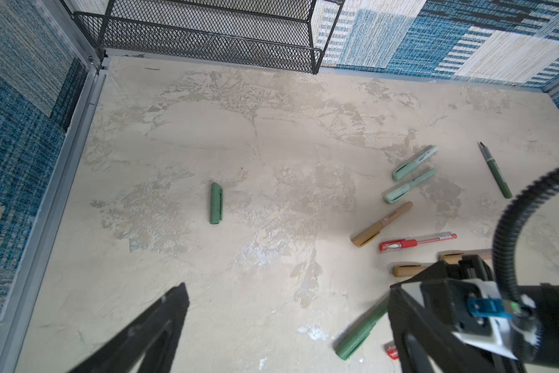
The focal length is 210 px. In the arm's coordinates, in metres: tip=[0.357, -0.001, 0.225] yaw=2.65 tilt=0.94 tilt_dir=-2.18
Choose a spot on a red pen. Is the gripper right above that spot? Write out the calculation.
Red pen: pixel (403, 243)
Where the gripper would land: (259, 296)
Error right in the image ≈ 0.226 m
Error up in the image ≈ 0.068 m
Image right, in the arm's axes = (cos(yaw), sin(yaw)) = (cos(2.65), sin(2.65)) = (-0.882, 0.472)
Image up, in the arm's axes = (-sin(yaw), cos(yaw)) = (-0.472, -0.882)
Move = error right * image right + error up * image up = 0.226 * (-0.882, 0.472) + 0.068 * (-0.472, -0.882) = (-0.231, 0.047) m
Target = tip + move = (0.357, -0.001) + (-0.231, 0.047) = (0.126, 0.046) m
Distance to move = sqrt((-0.231)^2 + 0.047^2) = 0.236 m
Lined up (within 0.02 m)? 0.236 >= 0.02, so no
